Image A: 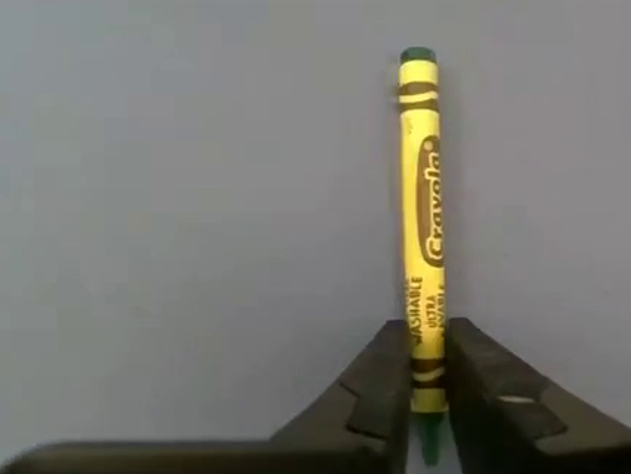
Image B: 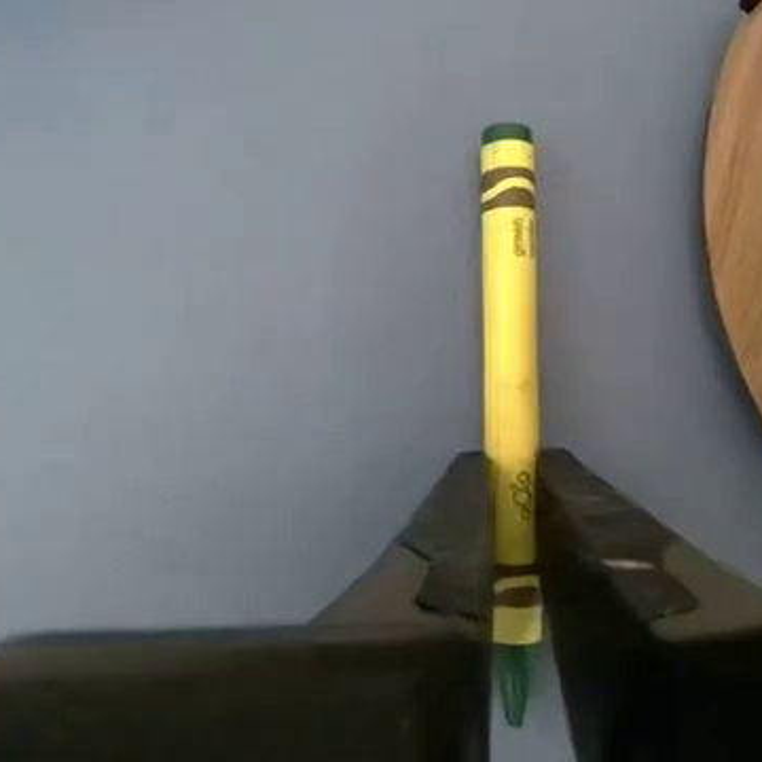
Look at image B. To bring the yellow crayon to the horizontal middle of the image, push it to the left.
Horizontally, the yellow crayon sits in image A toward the right.
